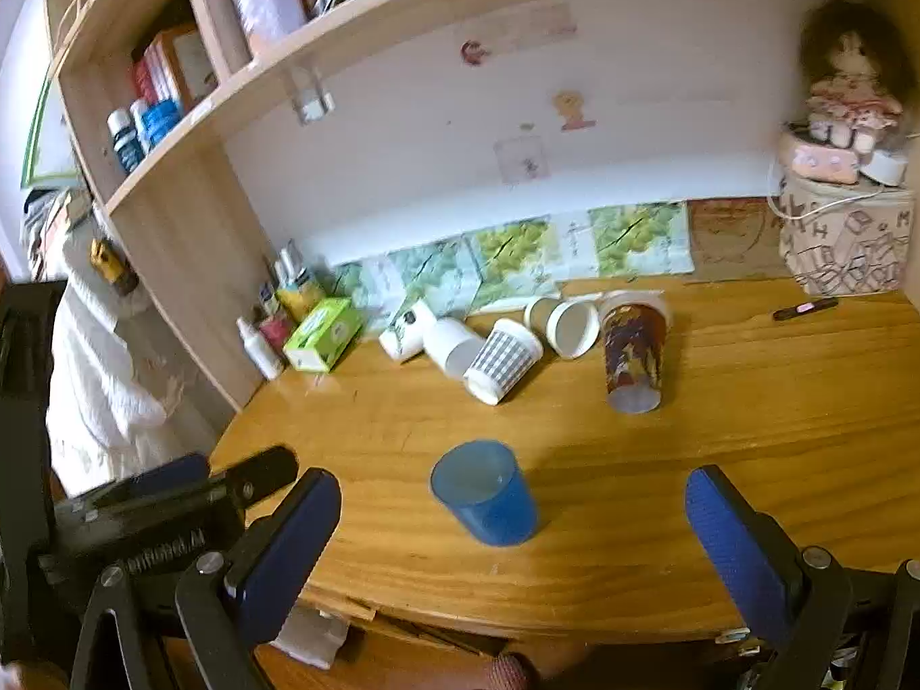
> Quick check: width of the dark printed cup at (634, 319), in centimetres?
Approximately 6.1 cm
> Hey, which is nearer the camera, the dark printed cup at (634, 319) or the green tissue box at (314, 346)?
The dark printed cup
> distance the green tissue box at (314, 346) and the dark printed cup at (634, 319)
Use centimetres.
Approximately 48.8 cm
